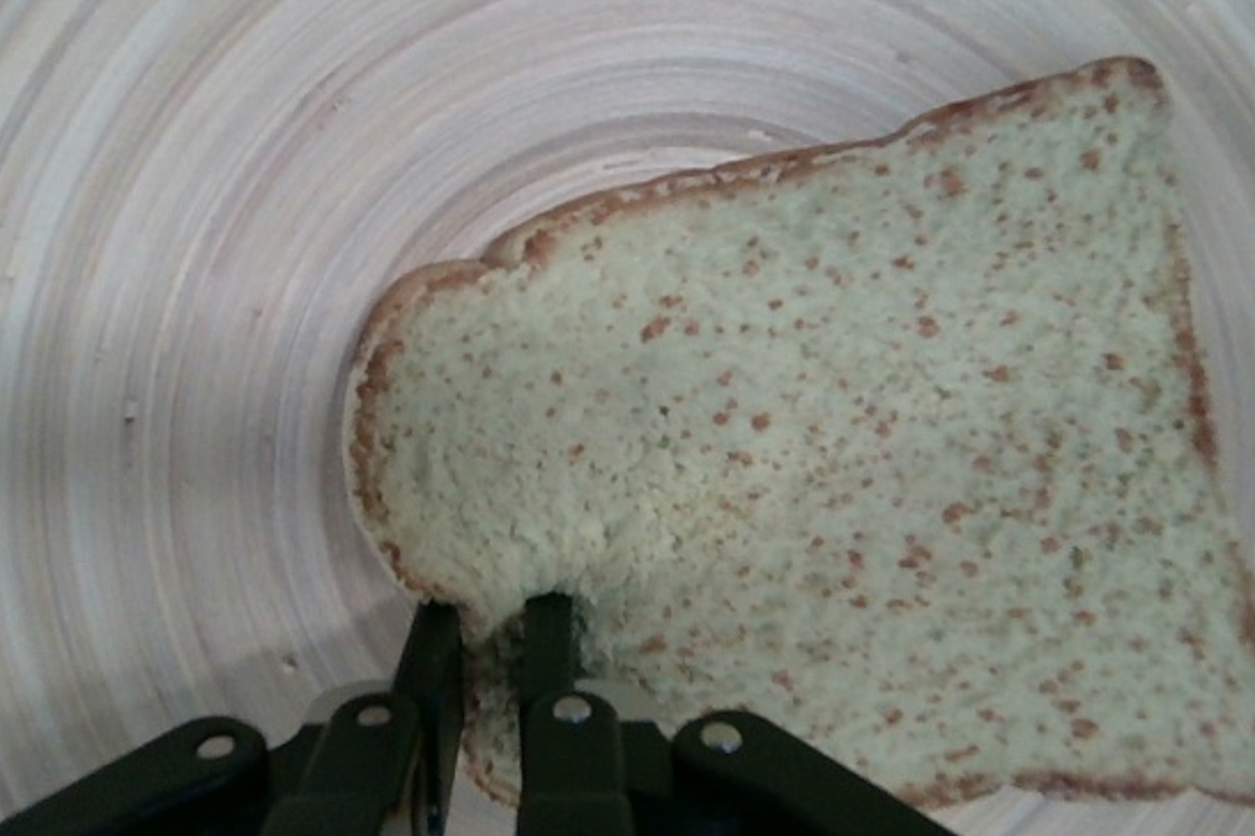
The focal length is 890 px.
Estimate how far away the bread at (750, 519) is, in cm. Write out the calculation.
Real span ≈ 13.4 cm
Edge pixels: (407, 587), (1213, 428)
Span in pixels = √((1213 - 407)² + (587 - 428)²) = 822 px
Distance = focal length · real span / span in pixels = 890 · 13.4 / 822 = 14.5 cm
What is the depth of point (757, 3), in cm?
14.9
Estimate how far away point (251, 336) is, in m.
0.152
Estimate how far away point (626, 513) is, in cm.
14.2
